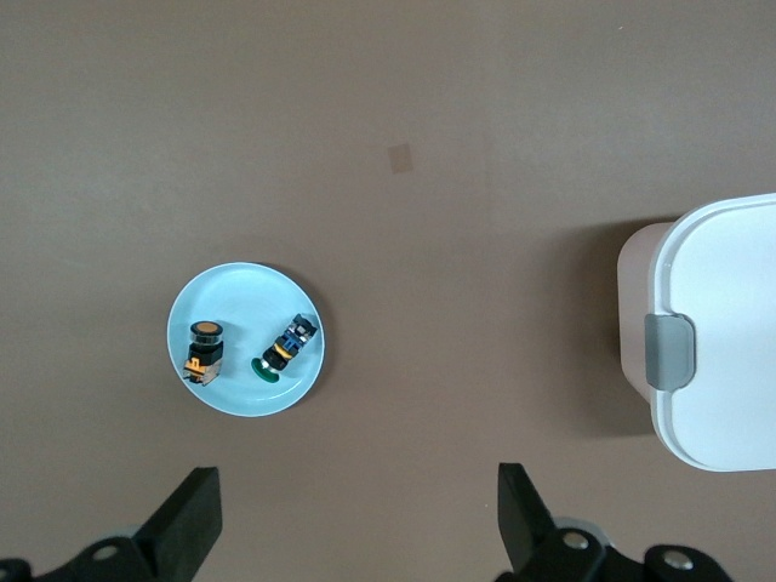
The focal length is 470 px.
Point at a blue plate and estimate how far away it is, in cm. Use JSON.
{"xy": [249, 297], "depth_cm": 55.0}
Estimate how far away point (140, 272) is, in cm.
55.5
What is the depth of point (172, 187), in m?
0.54
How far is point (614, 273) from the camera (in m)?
0.53
